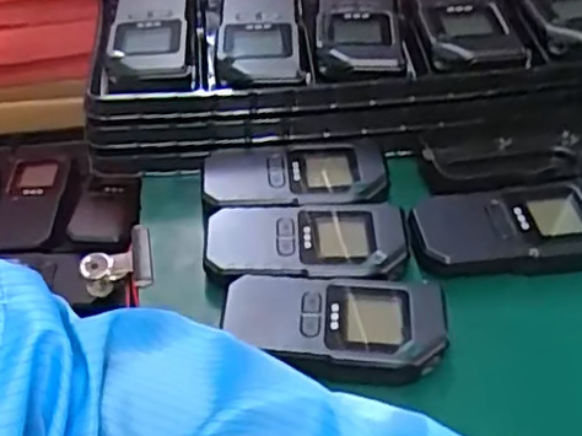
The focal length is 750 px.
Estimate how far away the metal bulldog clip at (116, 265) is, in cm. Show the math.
Edges: (78, 269), (151, 252)
Real span ≈ 4.7 cm
Span in pixels = √((151 − 78)² + (269 − 252)²) = 75 px
Distance = focal length × real span ÷ span in pixels = 750 × 4.7 ÷ 75 = 47.0 cm
